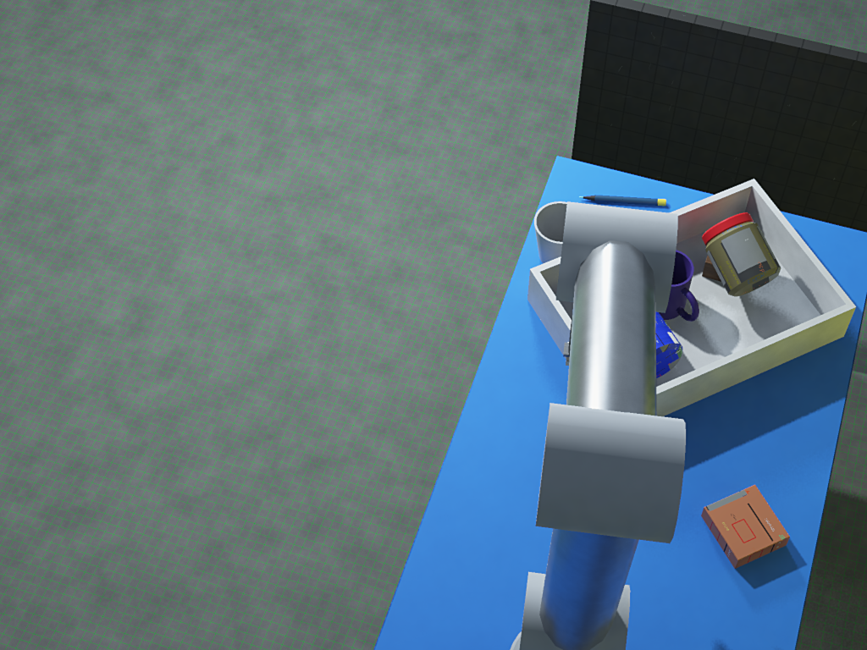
Input: what is distance of the jar located at column 741, row 255 to the camera
(in meters)
Output: 2.06 m.
Input: how wide the jar located at column 741, row 255 is, in meters?
Output: 0.08 m.
Input: Before I do anything, I need to know how wide the box located at column 745, row 526 is. (in meters)
Output: 0.08 m.
Input: How far away from the viewer does the pen located at column 626, row 200 sit, in meters?
Output: 2.25 m.
